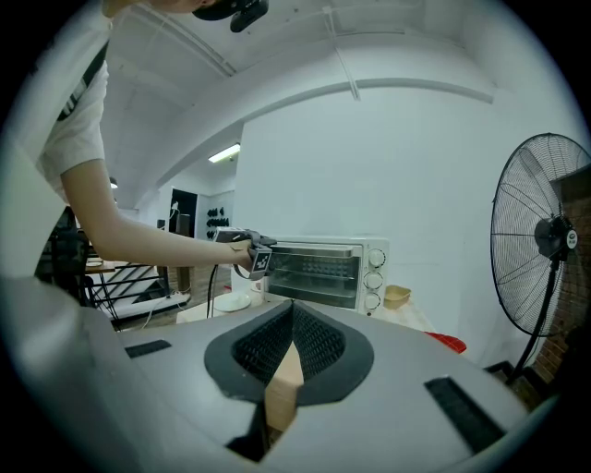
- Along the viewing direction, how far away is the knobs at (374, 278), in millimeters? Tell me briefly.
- The depth of the knobs at (374, 278) is 342 millimeters.
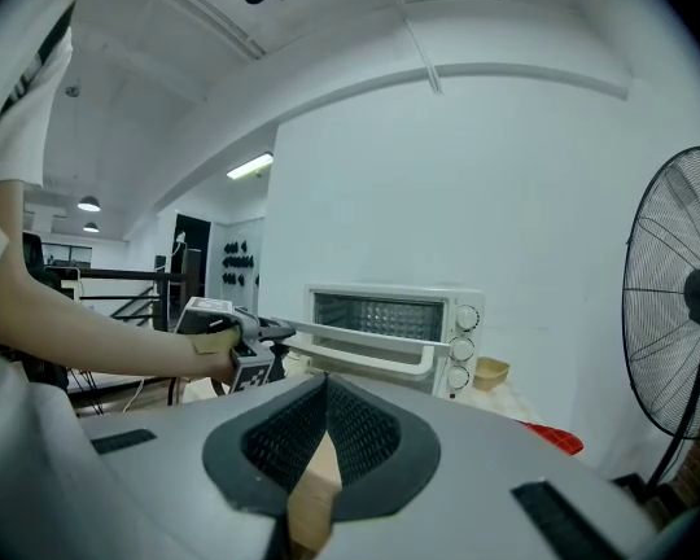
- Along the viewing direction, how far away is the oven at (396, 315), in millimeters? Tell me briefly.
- The depth of the oven at (396, 315) is 649 millimeters.
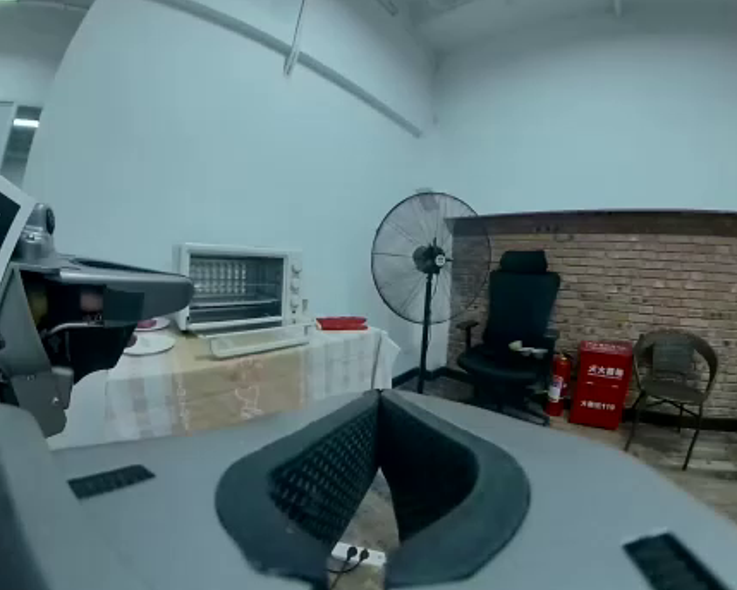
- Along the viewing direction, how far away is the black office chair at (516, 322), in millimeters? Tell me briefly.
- The depth of the black office chair at (516, 322) is 1646 millimeters.
